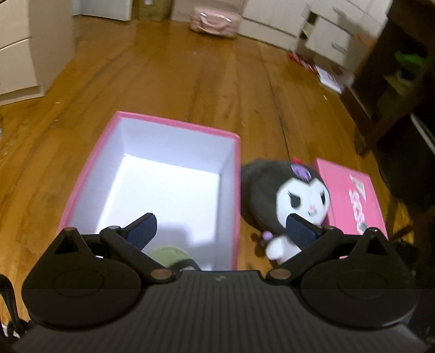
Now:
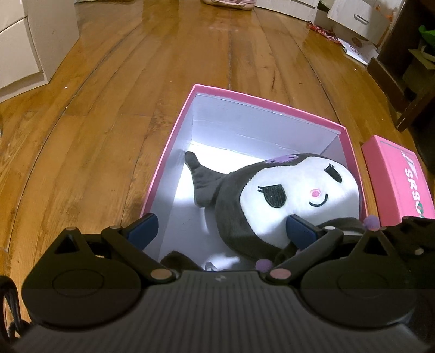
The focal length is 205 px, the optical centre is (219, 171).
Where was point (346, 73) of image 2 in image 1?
[313, 101]
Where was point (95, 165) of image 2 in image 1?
[71, 169]
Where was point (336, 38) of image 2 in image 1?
[314, 67]
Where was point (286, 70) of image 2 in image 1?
[246, 99]
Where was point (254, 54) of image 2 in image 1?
[219, 83]
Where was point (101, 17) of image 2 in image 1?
[96, 37]
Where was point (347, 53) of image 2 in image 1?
[321, 81]
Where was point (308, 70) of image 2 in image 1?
[269, 98]
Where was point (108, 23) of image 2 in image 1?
[100, 44]
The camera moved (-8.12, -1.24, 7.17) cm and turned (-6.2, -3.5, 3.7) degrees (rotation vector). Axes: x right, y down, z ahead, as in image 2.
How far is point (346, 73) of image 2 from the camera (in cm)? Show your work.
Match in image 1: (313, 101)
Lens distortion: too large to triangulate
Depth ≈ 59.3 cm
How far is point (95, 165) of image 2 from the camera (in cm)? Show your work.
Match in image 1: (71, 169)
Lens distortion: too large to triangulate
Depth ≈ 25.4 cm
